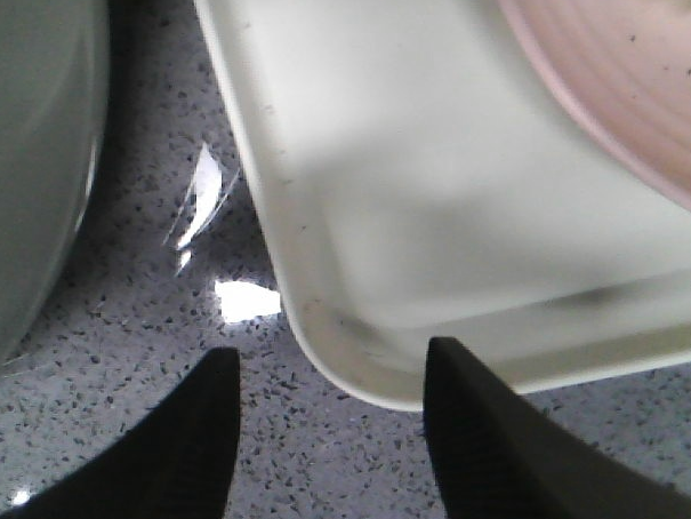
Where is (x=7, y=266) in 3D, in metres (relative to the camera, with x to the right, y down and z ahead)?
(-0.089, 0.002, 0.147)

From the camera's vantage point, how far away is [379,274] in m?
0.155

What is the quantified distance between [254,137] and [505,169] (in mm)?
65

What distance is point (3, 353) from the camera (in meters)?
0.149

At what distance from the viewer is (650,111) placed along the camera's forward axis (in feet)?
0.462

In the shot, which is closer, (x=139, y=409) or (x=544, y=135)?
(x=544, y=135)

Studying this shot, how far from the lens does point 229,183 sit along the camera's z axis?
0.524ft

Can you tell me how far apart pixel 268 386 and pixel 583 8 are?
0.133 metres

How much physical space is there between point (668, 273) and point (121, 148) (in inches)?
5.97

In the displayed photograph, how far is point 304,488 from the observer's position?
18.0cm

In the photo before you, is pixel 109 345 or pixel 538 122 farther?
pixel 109 345

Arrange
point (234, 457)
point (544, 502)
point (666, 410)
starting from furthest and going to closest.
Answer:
point (666, 410) > point (234, 457) > point (544, 502)

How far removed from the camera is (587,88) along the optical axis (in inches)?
5.40

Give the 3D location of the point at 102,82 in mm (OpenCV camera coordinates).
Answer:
(-56, -41, 128)

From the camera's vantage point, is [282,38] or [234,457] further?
[282,38]

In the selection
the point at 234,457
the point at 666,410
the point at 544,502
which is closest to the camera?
the point at 544,502

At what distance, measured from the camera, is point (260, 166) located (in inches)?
5.75

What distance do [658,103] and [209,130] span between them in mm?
116

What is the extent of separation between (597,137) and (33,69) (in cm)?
13.7

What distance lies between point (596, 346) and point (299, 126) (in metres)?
0.098

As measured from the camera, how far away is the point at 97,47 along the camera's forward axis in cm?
12.4

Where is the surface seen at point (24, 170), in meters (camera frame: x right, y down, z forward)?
(-0.083, -0.023, 0.144)

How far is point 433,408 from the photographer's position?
11.4 cm
